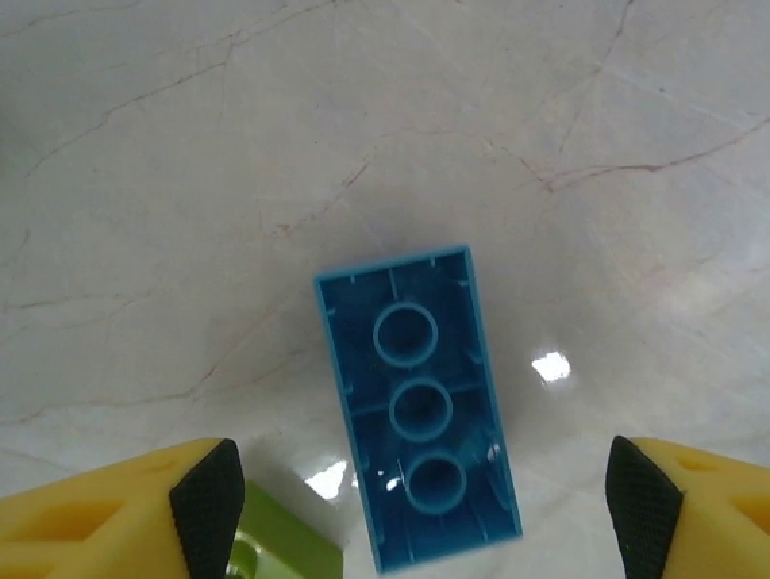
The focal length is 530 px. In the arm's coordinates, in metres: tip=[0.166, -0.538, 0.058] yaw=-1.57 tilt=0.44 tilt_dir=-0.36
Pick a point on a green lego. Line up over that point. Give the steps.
Green lego: pixel (276, 553)
Going straight down, the gripper lands at: (411, 433)
Error right in the picture: about -0.028 m
Error up in the picture: about -0.025 m
Picture right, in the arm's axes = (cos(yaw), sin(yaw)) = (cos(-1.57), sin(-1.57)) = (0.001, -1.000)
Picture up, in the arm's axes = (-sin(yaw), cos(yaw)) = (1.000, 0.001)
Move = error right * picture right + error up * picture up = -0.028 * (0.001, -1.000) + (-0.025) * (1.000, 0.001) = (-0.025, 0.028) m
New position = tip + move = (0.166, -0.538) + (-0.025, 0.028) = (0.141, -0.510) m
Length of the move = sqrt((-0.025)^2 + 0.028^2) = 0.038 m
Lined up before moving (within 0.02 m)? 0.038 >= 0.02, so no
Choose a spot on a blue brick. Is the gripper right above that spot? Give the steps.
Blue brick: pixel (405, 337)
Going straight down, the gripper lands at: (411, 433)
Error right in the picture: about 0.000 m
Error up in the picture: about 0.020 m
Picture right, in the arm's axes = (cos(yaw), sin(yaw)) = (cos(-1.57), sin(-1.57)) = (0.001, -1.000)
Picture up, in the arm's axes = (-sin(yaw), cos(yaw)) = (1.000, 0.001)
Move = error right * picture right + error up * picture up = 0.000 * (0.001, -1.000) + 0.020 * (1.000, 0.001) = (0.020, 0.000) m
New position = tip + move = (0.166, -0.538) + (0.020, 0.000) = (0.186, -0.538) m
Length of the move = sqrt(0.020^2 + 0.000^2) = 0.02000 m
Lined up (within 0.02 m)? 0.02000 >= 0.02, so no
